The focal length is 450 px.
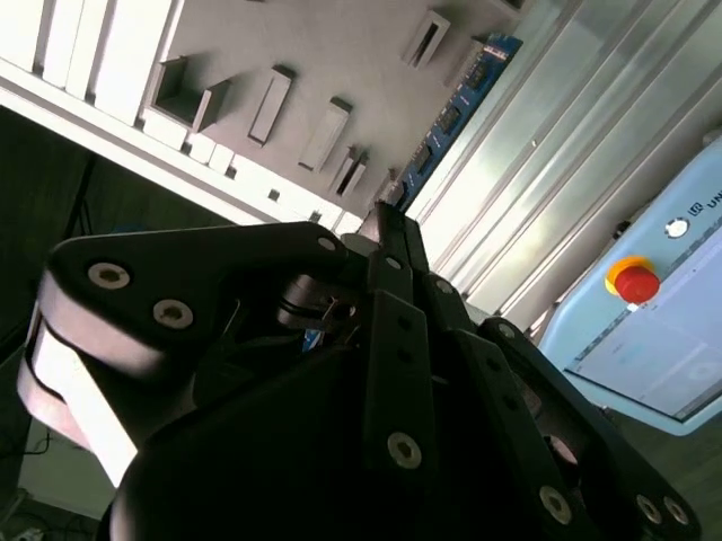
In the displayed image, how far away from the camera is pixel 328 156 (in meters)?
0.352

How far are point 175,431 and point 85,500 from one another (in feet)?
7.400

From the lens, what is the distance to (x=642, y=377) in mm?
419

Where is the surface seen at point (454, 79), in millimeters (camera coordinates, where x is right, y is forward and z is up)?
(66, 309, 130)

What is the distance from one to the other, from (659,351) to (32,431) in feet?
6.391

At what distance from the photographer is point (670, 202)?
0.324 m

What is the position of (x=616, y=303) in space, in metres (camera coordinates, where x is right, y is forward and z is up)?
(0.214, 0.369, -0.031)

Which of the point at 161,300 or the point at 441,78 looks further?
the point at 441,78

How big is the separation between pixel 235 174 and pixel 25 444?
6.145ft

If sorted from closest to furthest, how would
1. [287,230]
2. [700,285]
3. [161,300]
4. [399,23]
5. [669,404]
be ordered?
[161,300] < [287,230] < [399,23] < [700,285] < [669,404]

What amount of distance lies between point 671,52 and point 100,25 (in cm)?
40.7

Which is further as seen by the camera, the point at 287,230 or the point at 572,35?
the point at 572,35

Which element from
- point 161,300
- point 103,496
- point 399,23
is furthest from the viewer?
point 103,496

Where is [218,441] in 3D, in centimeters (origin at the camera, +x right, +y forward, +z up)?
(-2.0, 6.1, -2.4)

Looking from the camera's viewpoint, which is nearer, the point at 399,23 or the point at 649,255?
the point at 399,23

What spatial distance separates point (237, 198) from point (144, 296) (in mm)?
325

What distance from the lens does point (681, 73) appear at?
0.318 m

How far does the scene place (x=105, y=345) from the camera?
0.070 m

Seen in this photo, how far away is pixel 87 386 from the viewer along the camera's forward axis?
0.233ft

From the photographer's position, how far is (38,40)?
325 millimetres

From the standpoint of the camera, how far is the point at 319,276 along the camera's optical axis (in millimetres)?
111

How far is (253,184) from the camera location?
1.230ft

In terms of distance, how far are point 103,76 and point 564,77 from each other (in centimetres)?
34.4
